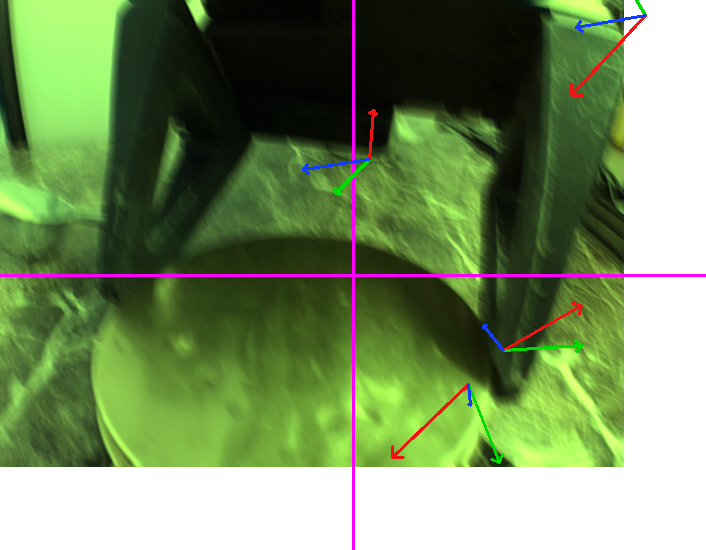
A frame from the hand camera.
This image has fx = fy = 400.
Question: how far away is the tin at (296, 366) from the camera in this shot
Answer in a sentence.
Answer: The camera is 2.7 inches from the tin at (296, 366).

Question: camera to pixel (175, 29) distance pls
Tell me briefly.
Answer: Looks like 3.5 inches.

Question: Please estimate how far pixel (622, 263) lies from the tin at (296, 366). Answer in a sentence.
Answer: It comes to 10.5 inches.

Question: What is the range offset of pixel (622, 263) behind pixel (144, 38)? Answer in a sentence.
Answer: That's about 5.4 inches.

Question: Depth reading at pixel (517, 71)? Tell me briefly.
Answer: Looks like 3.3 inches.

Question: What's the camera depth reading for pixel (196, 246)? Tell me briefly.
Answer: Looks like 9.5 inches.

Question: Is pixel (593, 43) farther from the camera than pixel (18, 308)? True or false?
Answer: False

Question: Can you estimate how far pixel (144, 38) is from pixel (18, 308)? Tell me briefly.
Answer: Best guess: 6.8 inches.

